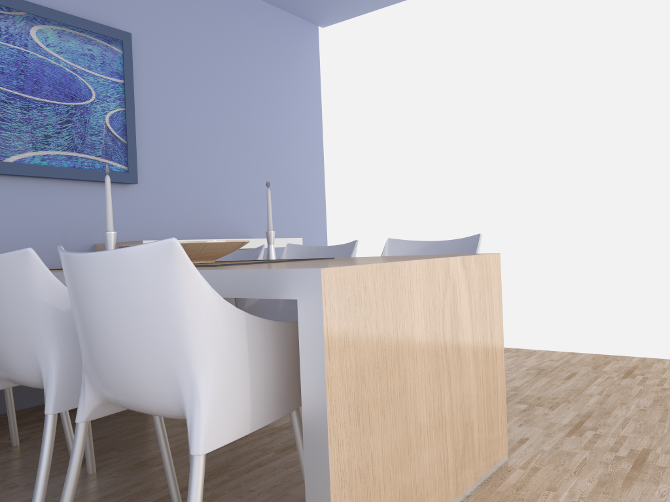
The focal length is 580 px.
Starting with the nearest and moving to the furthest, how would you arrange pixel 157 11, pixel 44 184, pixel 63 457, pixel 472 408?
pixel 472 408 < pixel 63 457 < pixel 44 184 < pixel 157 11

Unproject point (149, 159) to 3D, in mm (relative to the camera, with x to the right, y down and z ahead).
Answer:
(-1160, -575, 3628)

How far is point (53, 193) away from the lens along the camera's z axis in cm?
314

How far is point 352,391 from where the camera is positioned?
1281 millimetres

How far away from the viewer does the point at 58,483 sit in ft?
6.45

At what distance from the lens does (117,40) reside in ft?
11.1

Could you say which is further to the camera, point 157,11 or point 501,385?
point 157,11

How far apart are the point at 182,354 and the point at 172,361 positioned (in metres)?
0.03

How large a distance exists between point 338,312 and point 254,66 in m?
3.56

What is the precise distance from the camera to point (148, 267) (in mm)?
1130

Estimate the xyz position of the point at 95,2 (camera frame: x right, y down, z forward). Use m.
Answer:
(-1.39, -1.45, 3.37)

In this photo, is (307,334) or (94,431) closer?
(307,334)

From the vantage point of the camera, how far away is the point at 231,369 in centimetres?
121

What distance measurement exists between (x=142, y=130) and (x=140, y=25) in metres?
0.65

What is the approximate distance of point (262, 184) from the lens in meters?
4.43

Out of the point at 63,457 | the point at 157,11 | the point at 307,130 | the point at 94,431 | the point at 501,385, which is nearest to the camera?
the point at 501,385

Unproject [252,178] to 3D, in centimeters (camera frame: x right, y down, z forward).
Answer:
(-62, -54, 434)

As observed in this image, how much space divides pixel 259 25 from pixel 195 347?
12.6 feet

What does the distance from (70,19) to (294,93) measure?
6.37ft

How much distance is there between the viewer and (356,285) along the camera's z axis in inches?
51.5

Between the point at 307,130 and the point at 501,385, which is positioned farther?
the point at 307,130

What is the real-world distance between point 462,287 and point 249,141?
9.60 ft

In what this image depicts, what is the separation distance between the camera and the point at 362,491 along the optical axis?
1.30 metres
